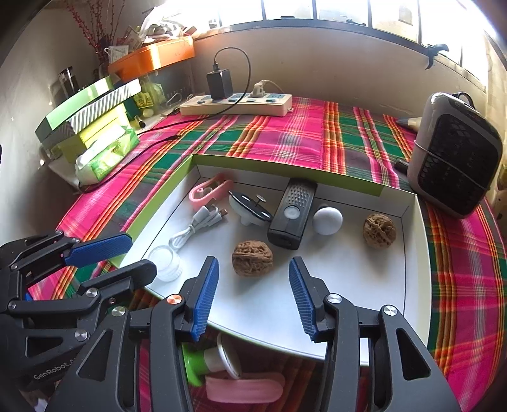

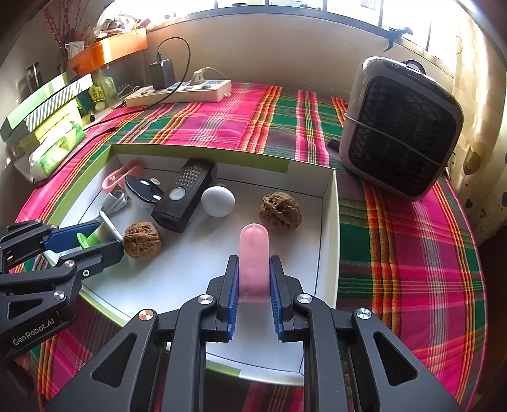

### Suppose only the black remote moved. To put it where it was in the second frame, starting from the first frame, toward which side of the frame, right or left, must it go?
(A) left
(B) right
(A)

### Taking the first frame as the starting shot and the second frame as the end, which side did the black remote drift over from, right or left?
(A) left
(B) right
(B)

